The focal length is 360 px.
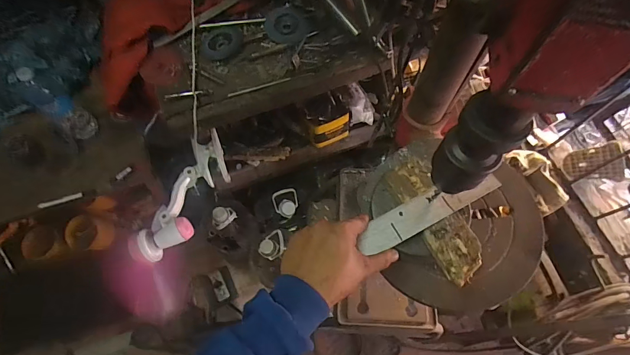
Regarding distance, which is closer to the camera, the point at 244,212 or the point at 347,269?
the point at 347,269

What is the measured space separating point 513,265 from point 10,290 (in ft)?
4.300

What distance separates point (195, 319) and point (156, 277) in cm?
55.8

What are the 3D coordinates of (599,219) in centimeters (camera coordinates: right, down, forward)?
(77.5, 11.3, 96.7)

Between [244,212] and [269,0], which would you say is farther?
[244,212]

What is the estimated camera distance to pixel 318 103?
0.938 metres

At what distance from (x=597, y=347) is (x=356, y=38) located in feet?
3.886

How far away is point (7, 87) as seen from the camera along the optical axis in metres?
0.940

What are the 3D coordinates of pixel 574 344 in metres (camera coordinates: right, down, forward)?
(0.843, 0.543, 1.155)

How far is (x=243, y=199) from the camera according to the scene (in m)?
1.107

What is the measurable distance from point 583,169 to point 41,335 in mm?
1674

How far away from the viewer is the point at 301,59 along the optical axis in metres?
0.718

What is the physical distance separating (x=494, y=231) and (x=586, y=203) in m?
0.722

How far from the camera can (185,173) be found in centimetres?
77.8

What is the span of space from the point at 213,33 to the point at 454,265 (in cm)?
63.2

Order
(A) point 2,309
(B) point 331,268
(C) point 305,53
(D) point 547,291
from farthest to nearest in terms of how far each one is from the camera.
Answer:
(A) point 2,309
(D) point 547,291
(C) point 305,53
(B) point 331,268

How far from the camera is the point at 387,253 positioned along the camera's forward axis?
0.410 meters

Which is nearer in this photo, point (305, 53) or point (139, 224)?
point (305, 53)

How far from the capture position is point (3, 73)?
921mm

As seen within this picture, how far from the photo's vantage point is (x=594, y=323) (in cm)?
106.6

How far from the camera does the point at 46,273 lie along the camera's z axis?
3.553 feet

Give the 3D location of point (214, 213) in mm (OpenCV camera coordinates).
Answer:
(-276, 100, 980)

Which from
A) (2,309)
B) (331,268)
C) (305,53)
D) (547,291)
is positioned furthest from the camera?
(2,309)
